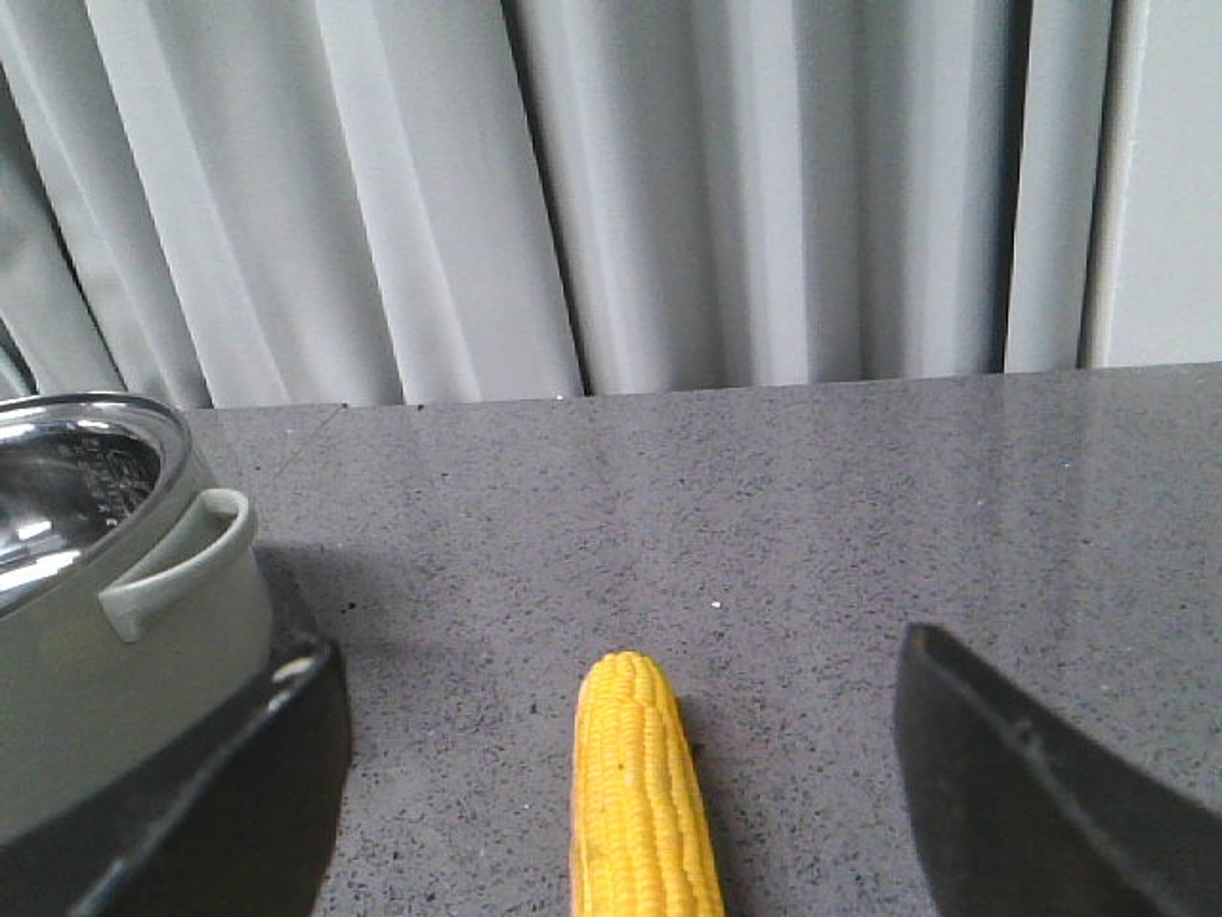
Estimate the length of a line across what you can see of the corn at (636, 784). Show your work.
True span ≈ 4.5 cm
Edges: (573, 784), (695, 784)
Span in the image = 695 - 573 = 122 px
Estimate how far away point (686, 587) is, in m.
0.498
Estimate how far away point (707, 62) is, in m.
0.632
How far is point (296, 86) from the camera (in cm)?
67.8
